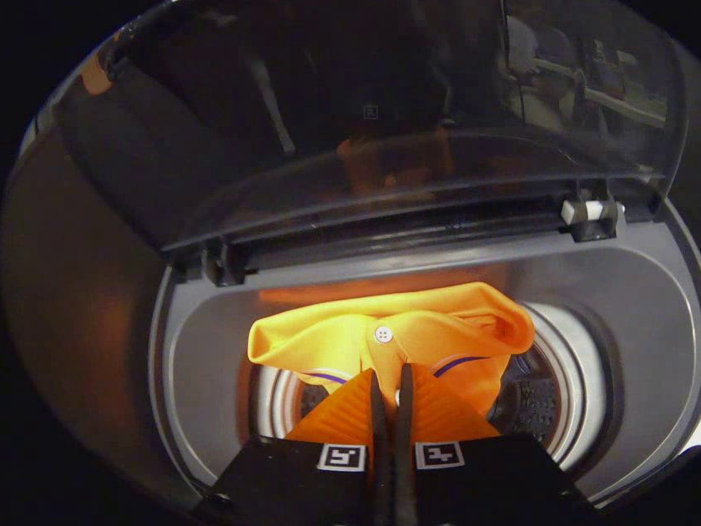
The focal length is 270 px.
Q1. At what distance from the camera does the surface at (400, 329) appear in cm?
A1. Approximately 13.3 cm.

Q2. At which pixel can you see a small white button, and how far away, in cm? Write 'unknown' for anything that's not in the picture.
A2. (383, 335), 13.4 cm

